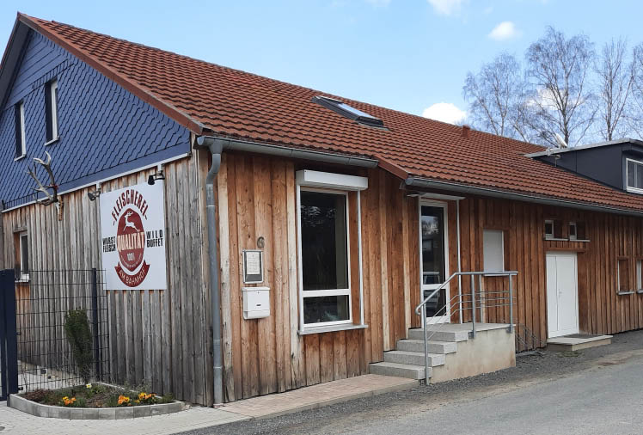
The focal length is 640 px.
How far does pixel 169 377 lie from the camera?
8891 millimetres

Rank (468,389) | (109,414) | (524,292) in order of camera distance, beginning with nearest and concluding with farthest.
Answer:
1. (109,414)
2. (468,389)
3. (524,292)

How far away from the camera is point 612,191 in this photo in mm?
17172

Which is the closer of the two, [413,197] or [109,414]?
[109,414]

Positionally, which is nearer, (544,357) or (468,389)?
(468,389)

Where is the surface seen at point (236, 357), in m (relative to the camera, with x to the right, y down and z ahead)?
(-1.09, 1.80, 8.31)

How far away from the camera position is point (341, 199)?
10016 mm

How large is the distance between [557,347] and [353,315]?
555 cm

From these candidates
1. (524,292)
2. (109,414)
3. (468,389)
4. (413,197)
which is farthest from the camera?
(524,292)

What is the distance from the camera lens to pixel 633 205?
53.4 feet

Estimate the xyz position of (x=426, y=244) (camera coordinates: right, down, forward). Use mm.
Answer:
(1840, 473, 11266)

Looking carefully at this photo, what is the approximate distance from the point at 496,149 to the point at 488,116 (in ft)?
75.0

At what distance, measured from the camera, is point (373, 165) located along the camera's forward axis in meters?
9.94

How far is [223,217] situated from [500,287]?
255 inches

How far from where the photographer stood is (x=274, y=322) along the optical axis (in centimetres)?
880

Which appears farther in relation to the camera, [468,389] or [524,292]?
[524,292]

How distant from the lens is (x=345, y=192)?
10.0m

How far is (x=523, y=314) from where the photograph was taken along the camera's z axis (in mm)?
12961

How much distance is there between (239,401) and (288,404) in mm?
688

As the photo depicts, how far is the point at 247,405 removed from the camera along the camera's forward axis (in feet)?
26.4

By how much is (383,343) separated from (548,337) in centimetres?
514

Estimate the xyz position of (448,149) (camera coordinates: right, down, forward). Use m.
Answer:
(2.77, -1.49, 14.09)

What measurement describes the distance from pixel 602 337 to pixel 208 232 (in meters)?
9.88
